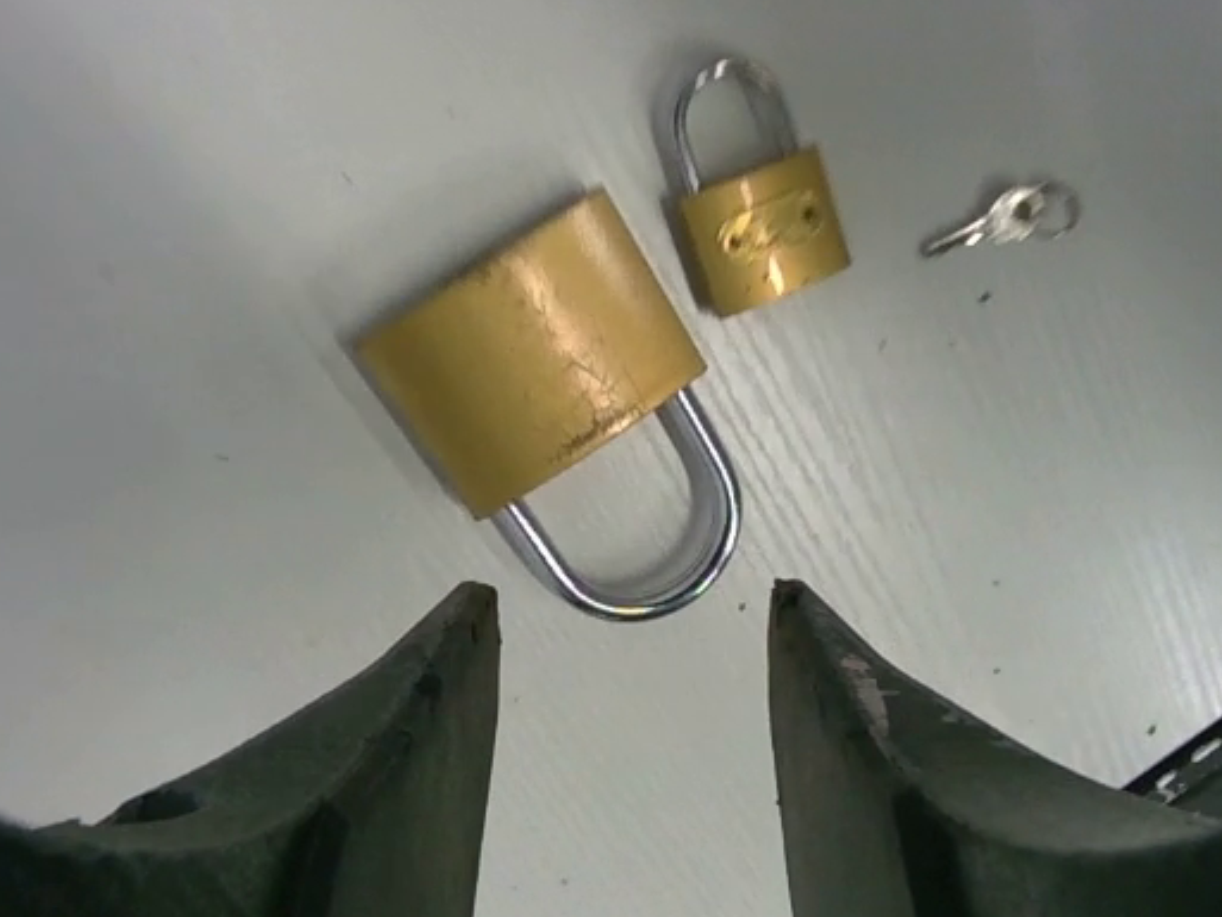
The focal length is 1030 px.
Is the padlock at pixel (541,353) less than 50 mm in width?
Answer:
No
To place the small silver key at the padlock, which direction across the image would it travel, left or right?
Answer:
Left
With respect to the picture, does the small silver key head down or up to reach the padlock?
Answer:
Down
